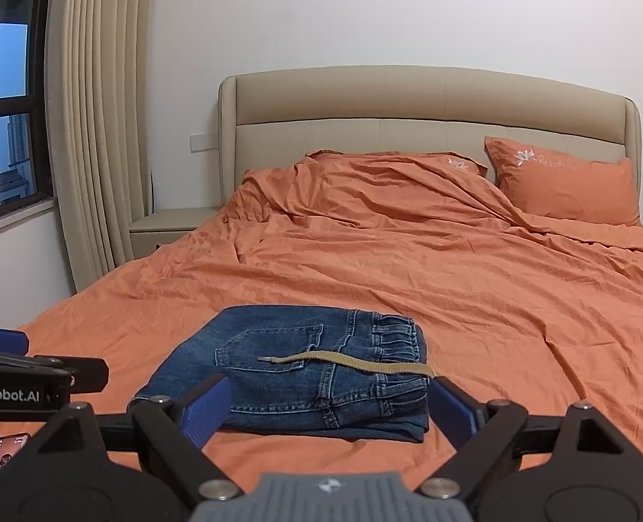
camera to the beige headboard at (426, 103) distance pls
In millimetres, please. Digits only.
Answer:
1421
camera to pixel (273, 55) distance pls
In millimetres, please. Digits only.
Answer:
1564
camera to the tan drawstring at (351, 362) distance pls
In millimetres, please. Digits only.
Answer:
425
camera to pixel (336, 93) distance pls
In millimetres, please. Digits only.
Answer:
1492
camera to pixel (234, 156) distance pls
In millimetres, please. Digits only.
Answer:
1644
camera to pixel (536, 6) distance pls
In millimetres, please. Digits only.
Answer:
1201
